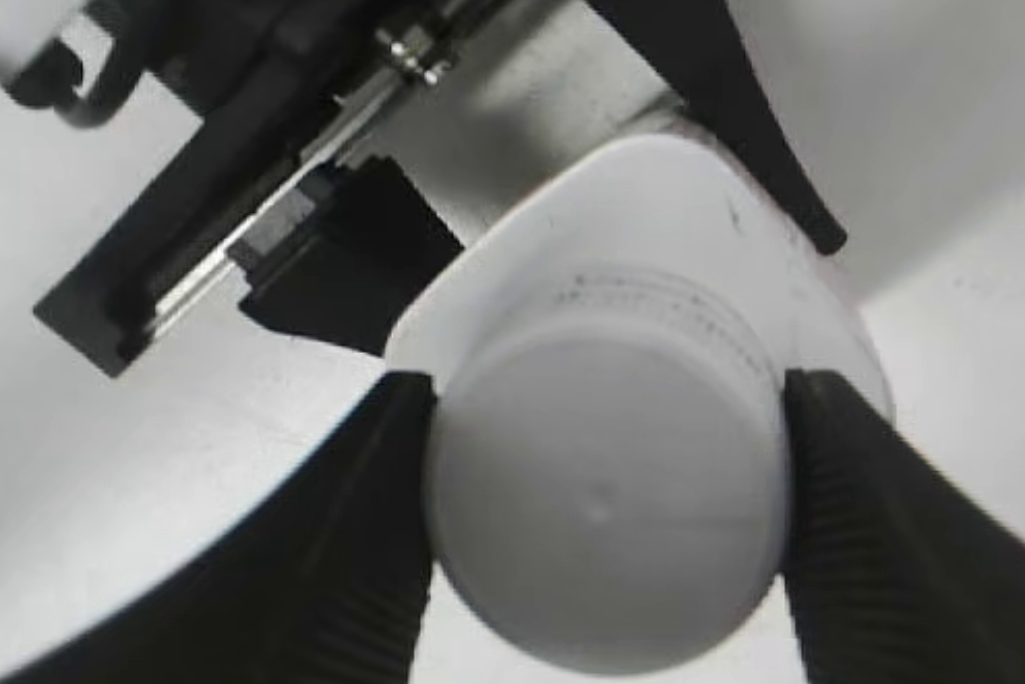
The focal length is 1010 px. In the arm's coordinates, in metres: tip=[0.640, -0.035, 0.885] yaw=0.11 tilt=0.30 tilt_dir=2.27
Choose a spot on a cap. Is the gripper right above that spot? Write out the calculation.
Cap: at (607, 490)
Going straight down, the gripper lands at: (611, 446)
Gap right in the image ≈ 0.004 m
Gap up in the image ≈ 0.006 m (measured parallel to the ground, though from here the point appears below the landing spot)
Image right, in the arm's axes = (cos(yaw), sin(yaw)) = (cos(0.11), sin(0.11)) = (0.994, 0.110)
Image up, in the arm's axes = (-sin(yaw), cos(yaw)) = (-0.110, 0.994)
Move = gap right × image right + gap up × image up = 0.004 × (0.994, 0.110) + 0.006 × (-0.110, 0.994) = (0.003, 0.006) m
Target = tip + move = (0.640, -0.035) + (0.003, 0.006) = (0.643, -0.029) m
Length of the move = √(0.003² + 0.006²) = 0.007 m
Lined up (within 0.02 m)? 0.007 < 0.02, so yes
